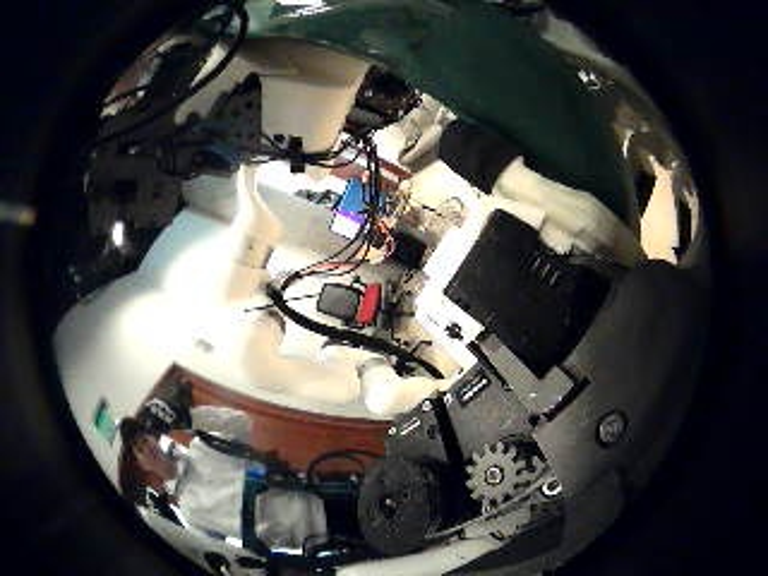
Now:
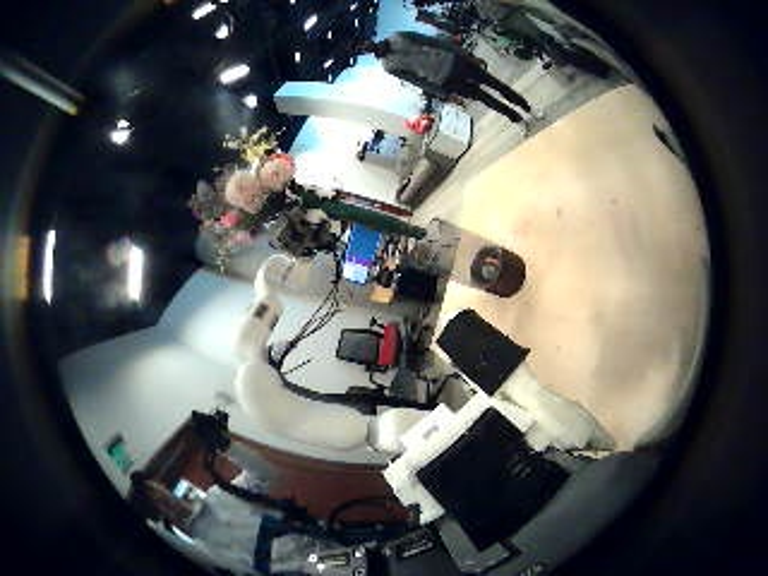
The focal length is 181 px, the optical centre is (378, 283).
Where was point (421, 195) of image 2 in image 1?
[425, 159]
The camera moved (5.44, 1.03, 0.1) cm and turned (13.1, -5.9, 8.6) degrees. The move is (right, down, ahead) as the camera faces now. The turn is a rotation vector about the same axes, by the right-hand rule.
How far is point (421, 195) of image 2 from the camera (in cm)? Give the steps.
In image 1: (425, 159)
Lens distortion: too large to triangulate
Depth ≈ 368.9 cm
